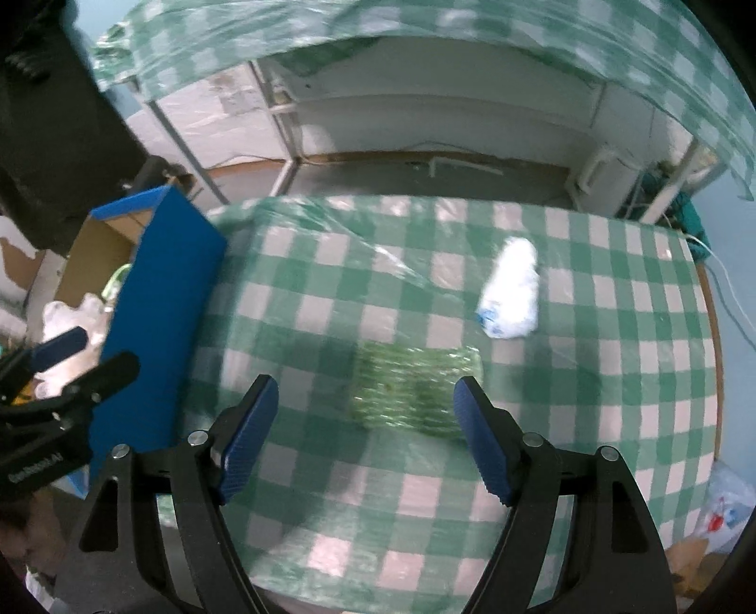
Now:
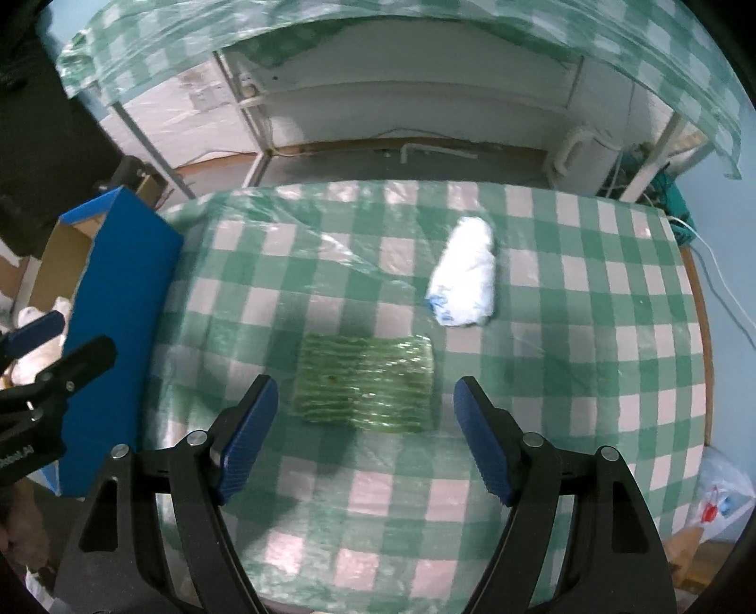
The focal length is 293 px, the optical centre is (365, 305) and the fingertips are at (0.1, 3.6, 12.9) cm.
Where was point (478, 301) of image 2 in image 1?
[526, 316]
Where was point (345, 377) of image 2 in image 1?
[401, 385]
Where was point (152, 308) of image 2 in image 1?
[194, 309]
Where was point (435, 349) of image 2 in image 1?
[483, 360]
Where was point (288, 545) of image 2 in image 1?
[334, 548]
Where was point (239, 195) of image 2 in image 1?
[288, 202]
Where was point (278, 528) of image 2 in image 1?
[325, 532]
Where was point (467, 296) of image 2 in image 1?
[517, 311]
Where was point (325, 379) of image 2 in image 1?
[381, 387]
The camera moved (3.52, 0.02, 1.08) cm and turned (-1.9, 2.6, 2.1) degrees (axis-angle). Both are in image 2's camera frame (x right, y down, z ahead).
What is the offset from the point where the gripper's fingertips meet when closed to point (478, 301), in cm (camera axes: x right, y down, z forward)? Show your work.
Same point in image 1: (526, 316)
Lens distortion: too large to triangulate
Depth ≈ 19.7 cm
Right of the camera ≈ 8.0 cm
Down from the camera ≈ -0.3 cm
Offset = (right, down, depth) - fingertips = (8.0, -0.3, 19.7) - (0.1, 3.6, 12.9) = (7.9, -3.9, 6.8) cm
Is that point where the fingertips would close? no
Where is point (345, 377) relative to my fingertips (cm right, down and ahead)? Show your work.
Same point in image 1: (401, 385)
Lens distortion: small
With the camera's turn undone = (401, 385) rotated by (1.9, -2.6, -2.1) degrees = (390, 373)
Disparity in x = 390 - 345 = 45 px
Pixels from centre = 390 - 365 = 25 px
Depth = (focal length · move right - pixels from centre · move ahead) / disparity = (293 · 3.52 - 25 · 1.08) / 45 = (1031.36 - 27) / 45 = 1004.36 / 45 = 22.3 cm
Right of the camera ≈ -1.6 cm
Down from the camera ≈ 5.6 cm
Offset = (right, down, depth) - fingertips = (-1.6, 5.6, 22.3) - (0.1, 3.6, 12.9) = (-1.7, 2.0, 9.4) cm
Is that point where the fingertips would close? no
